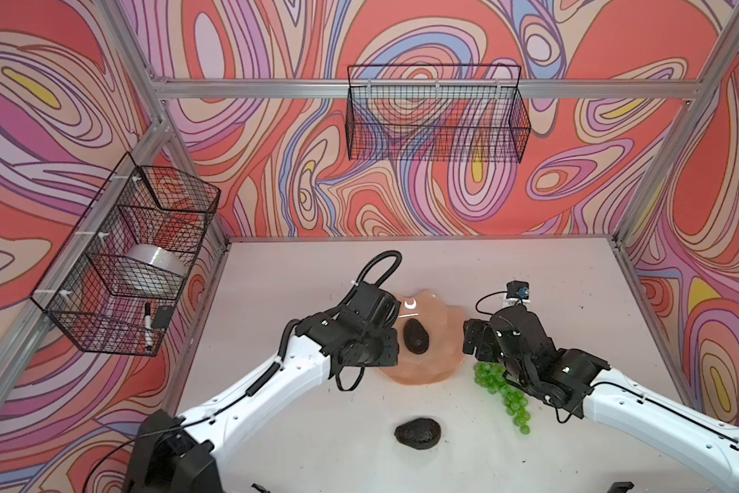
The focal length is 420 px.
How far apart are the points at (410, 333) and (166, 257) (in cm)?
52.4
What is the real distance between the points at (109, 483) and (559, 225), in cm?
125.4
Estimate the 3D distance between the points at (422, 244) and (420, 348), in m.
0.41
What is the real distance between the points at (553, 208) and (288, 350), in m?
0.94
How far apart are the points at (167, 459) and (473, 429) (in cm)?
59.8
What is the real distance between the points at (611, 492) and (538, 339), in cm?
33.0
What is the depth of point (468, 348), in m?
0.75
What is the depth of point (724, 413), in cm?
88.4
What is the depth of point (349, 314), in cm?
63.2
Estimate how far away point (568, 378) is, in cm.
57.2
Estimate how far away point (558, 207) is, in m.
1.21
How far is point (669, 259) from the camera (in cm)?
107.9
